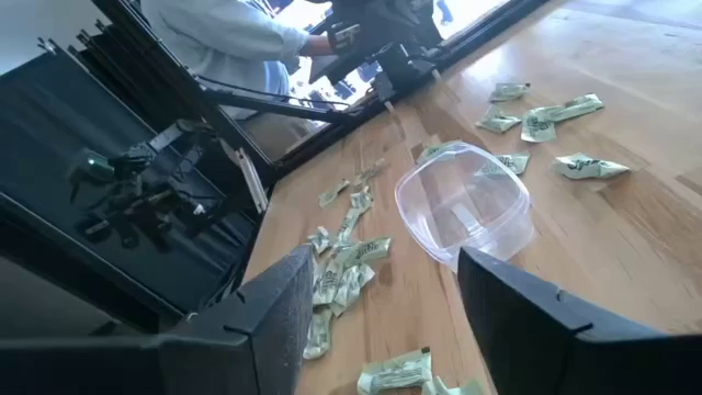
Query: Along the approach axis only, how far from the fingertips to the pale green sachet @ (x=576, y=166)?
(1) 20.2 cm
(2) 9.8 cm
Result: (1)
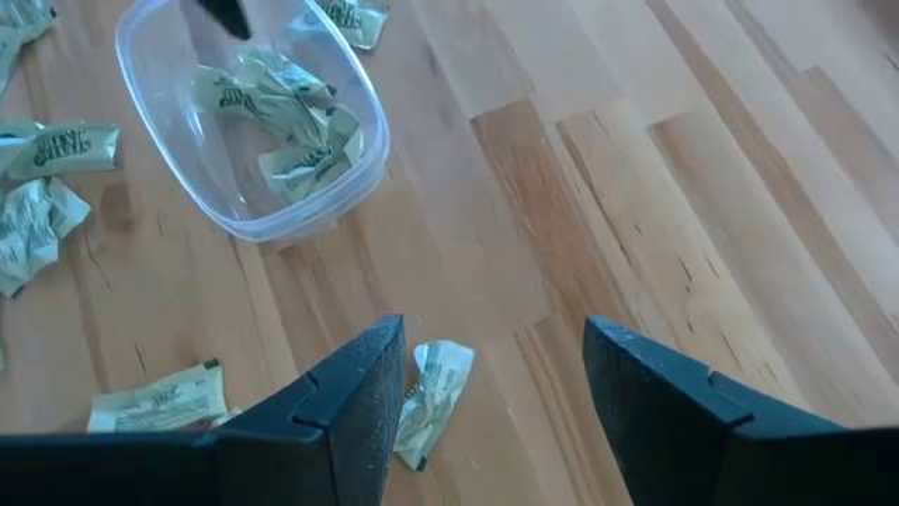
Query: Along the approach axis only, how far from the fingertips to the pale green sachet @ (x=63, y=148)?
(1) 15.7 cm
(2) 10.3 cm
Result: (1)
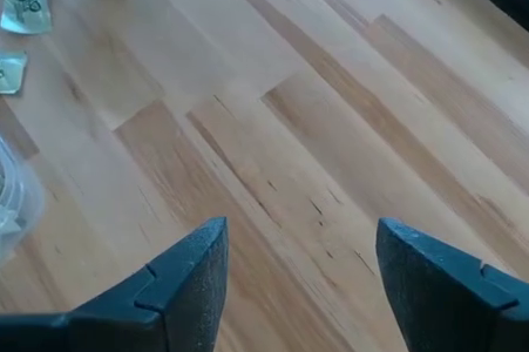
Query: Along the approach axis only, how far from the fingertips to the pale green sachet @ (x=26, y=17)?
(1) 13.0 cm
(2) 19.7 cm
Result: (2)
